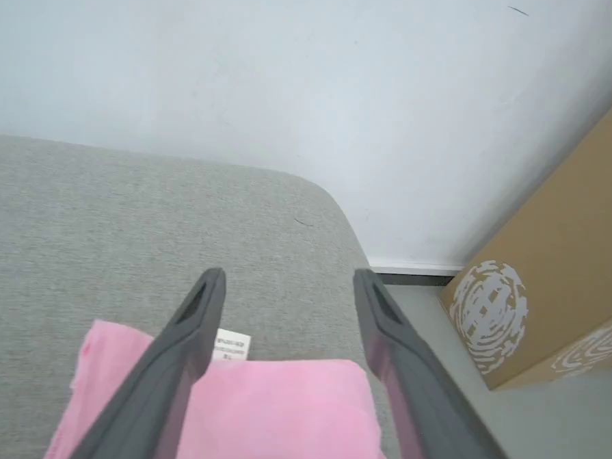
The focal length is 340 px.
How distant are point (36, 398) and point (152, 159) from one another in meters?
0.27

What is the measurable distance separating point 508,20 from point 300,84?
296mm

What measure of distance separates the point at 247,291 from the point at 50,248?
0.14m

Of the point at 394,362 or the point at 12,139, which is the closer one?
the point at 394,362

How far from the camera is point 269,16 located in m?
0.40

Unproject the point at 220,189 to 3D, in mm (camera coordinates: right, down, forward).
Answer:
(-92, -42, 360)

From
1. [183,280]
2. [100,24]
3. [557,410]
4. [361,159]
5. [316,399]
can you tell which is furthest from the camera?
[557,410]

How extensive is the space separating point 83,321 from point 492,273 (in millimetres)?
767

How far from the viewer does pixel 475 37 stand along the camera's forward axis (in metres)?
0.47

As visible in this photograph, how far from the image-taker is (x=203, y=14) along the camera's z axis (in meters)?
0.39

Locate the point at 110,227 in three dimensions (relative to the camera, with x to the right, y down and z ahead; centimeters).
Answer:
(-15.8, -0.1, 26.5)

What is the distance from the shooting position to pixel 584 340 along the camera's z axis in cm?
57.7

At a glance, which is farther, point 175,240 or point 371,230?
point 371,230

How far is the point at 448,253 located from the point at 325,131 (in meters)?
0.49

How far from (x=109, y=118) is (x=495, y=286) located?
78.1 centimetres

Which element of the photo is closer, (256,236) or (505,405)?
(256,236)

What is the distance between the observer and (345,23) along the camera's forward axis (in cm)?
42.7

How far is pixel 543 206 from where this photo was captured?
0.64 m

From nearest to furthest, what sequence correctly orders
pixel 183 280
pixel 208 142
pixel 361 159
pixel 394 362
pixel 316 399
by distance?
pixel 394 362 → pixel 316 399 → pixel 183 280 → pixel 208 142 → pixel 361 159

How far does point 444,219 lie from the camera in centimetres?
74.3

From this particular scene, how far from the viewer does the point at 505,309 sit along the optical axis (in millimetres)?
708

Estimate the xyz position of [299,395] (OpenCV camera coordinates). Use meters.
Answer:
(-0.004, 0.093, 0.187)

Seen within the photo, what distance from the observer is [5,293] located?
196 millimetres
